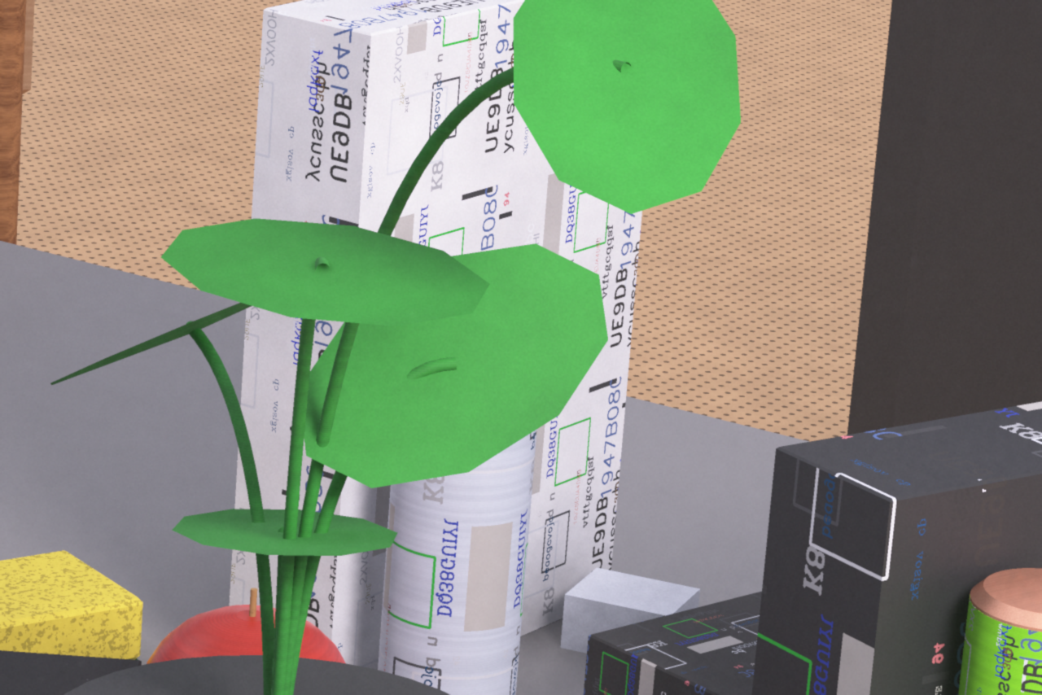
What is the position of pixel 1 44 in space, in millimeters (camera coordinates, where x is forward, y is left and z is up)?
(2756, 346, 202)

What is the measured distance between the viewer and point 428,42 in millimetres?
1538

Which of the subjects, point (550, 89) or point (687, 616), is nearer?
point (550, 89)

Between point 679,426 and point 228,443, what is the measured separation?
223mm

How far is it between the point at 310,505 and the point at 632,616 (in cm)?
47.8

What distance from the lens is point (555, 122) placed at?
1.067 meters

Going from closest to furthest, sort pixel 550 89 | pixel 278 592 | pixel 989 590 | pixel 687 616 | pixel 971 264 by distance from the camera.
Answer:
pixel 550 89 < pixel 278 592 < pixel 989 590 < pixel 687 616 < pixel 971 264

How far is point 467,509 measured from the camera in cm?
152.7

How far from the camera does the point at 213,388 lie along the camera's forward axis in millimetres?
1971

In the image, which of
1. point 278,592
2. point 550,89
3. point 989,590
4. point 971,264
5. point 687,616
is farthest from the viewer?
point 971,264

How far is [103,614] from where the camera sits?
1.600 meters

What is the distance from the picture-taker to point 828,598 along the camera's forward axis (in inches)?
55.41

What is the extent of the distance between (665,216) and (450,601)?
3.367m

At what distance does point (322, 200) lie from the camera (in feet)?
5.040

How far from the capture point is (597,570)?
5.587 feet

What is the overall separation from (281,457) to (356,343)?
36.8cm

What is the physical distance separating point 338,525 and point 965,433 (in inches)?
11.95

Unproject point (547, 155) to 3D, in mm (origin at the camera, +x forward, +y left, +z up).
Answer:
(1058, -7, 49)

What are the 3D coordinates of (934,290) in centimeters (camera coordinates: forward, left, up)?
(352.9, -35.3, 4.8)

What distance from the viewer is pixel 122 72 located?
5370 mm

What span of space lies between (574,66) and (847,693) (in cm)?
38.7
